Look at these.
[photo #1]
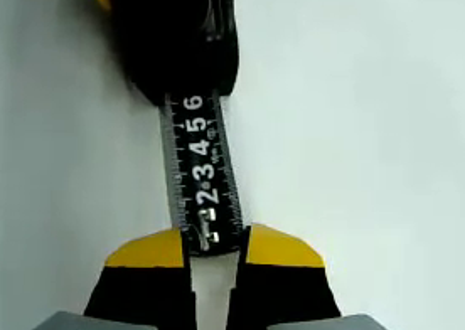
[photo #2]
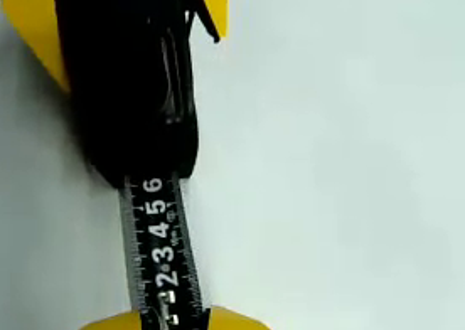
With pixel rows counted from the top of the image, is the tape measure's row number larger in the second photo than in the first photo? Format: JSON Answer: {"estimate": "yes"}
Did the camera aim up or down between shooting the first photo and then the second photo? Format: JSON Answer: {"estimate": "up"}
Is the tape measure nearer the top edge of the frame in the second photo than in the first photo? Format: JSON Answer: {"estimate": "no"}
